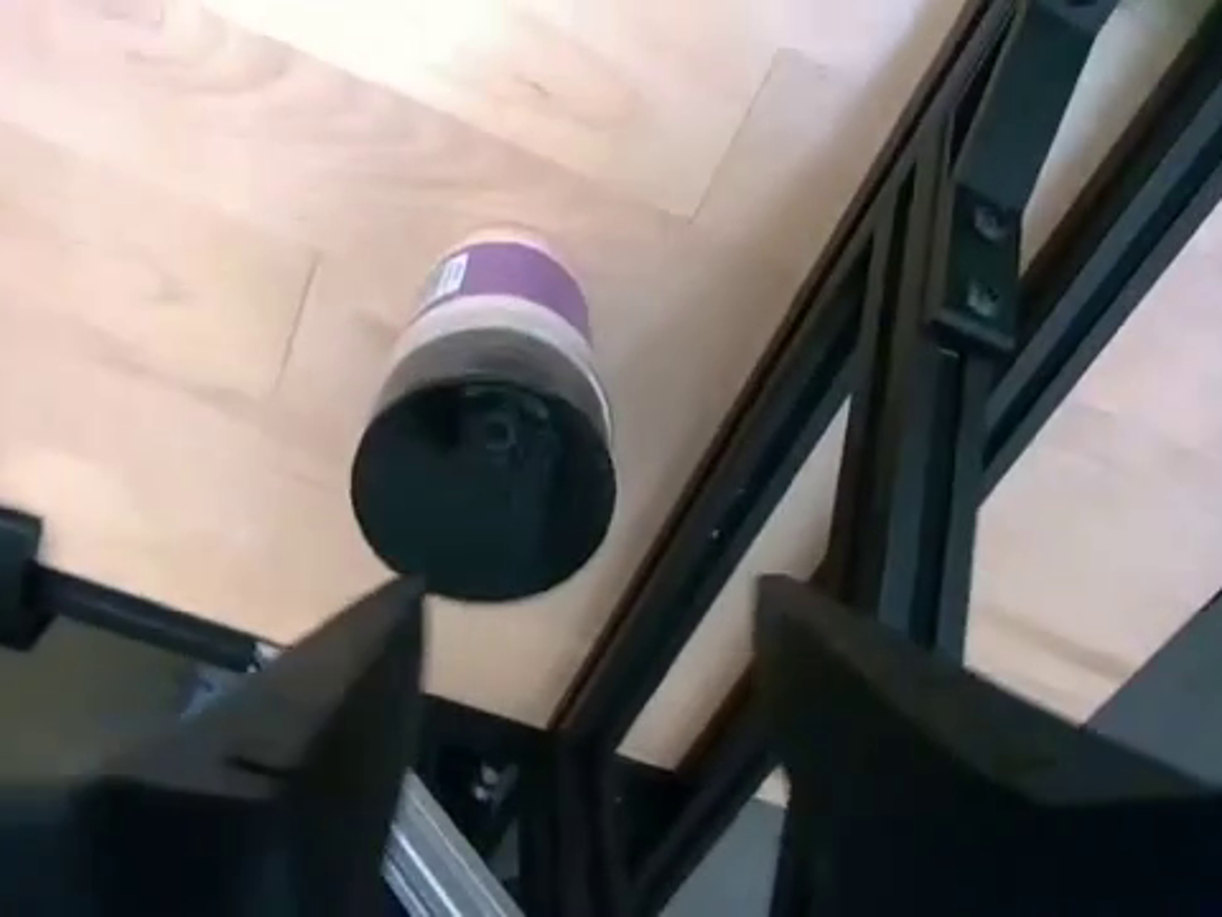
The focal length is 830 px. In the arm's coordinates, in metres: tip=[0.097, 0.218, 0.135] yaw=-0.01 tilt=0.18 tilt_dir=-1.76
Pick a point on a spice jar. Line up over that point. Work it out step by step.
Spice jar: at (484, 447)
Going straight down, the gripper lands at: (584, 474)
Error right in the image ~ -0.016 m
Error up in the image ~ 0.005 m
Image right, in the arm's axes = (cos(yaw), sin(yaw)) = (cos(-0.01), sin(-0.01)) = (1.000, -0.010)
Image up, in the arm's axes = (-sin(yaw), cos(yaw)) = (0.010, 1.000)
Move = error right * image right + error up * image up = -0.016 * (1.000, -0.010) + 0.005 * (0.010, 1.000) = (-0.016, 0.005) m
New position = tip + move = (0.097, 0.218) + (-0.016, 0.005) = (0.081, 0.223) m
Distance to move = sqrt((-0.016)**2 + 0.005**2) = 0.017 m
Already lined up (within 0.02 m)? 0.017 < 0.02, so yes
